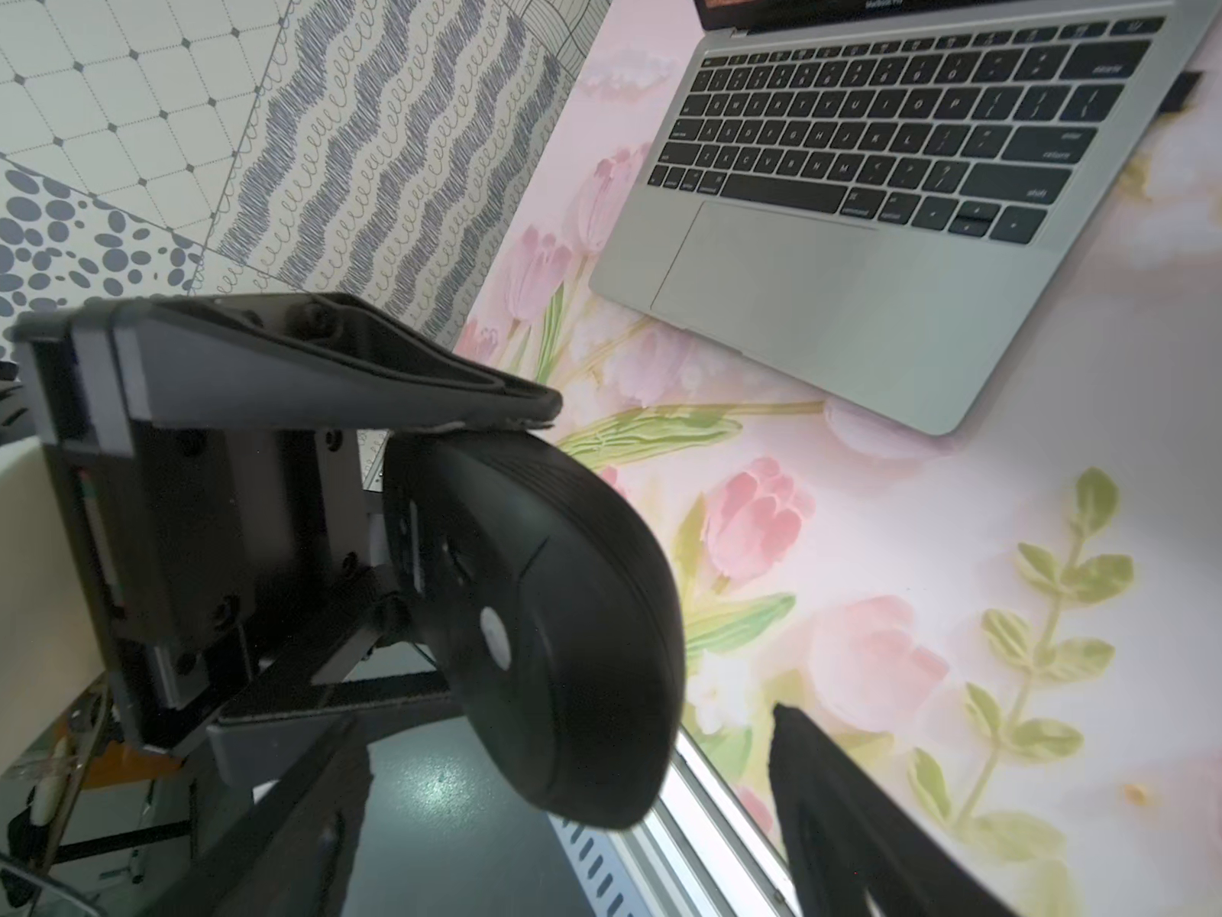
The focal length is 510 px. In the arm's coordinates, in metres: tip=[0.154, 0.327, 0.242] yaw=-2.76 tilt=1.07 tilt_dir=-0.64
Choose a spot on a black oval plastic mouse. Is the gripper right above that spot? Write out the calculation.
Black oval plastic mouse: pixel (554, 636)
Spot straight below the gripper: (894, 698)
Gap right in the picture ≈ 0.015 m, after correcting for the viewing angle (in raw pixels, the point is left of the landing spot)
Gap up in the picture ≈ 0.017 m
Picture right, in the arm's axes = (cos(yaw), sin(yaw)) = (cos(-2.76), sin(-2.76)) = (-0.928, -0.372)
Picture up, in the arm's axes = (-sin(yaw), cos(yaw)) = (0.372, -0.928)
Move = gap right × picture right + gap up × picture up = 0.015 × (-0.928, -0.372) + 0.017 × (0.372, -0.928) = (-0.008, -0.021) m
Goal = tip + move = (0.154, 0.327) + (-0.008, -0.021) = (0.146, 0.306) m
Length of the move = √((-0.008)² + (-0.021)²) = 0.022 m
Lined up (within 0.02 m)? 0.022 ≥ 0.02, so no
